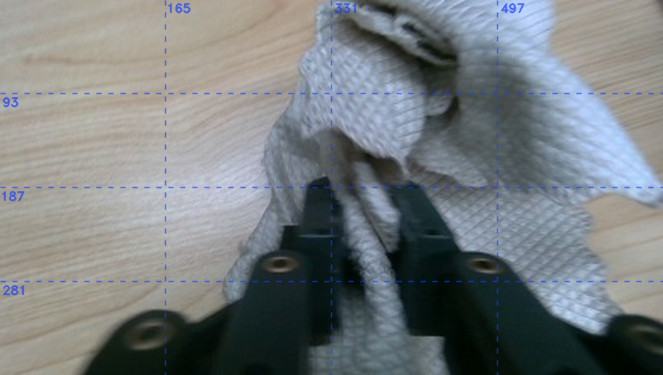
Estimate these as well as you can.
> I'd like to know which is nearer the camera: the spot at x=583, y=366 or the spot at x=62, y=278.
the spot at x=583, y=366
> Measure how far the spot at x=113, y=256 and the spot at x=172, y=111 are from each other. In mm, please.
about 52 mm
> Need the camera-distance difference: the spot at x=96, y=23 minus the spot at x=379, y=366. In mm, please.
about 61 mm
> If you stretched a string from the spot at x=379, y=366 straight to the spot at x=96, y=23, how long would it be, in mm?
about 156 mm
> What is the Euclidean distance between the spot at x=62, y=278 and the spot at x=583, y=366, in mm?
about 131 mm
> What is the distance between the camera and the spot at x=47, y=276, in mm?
about 110 mm
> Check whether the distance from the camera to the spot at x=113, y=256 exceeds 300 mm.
no
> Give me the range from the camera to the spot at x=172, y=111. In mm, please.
about 127 mm
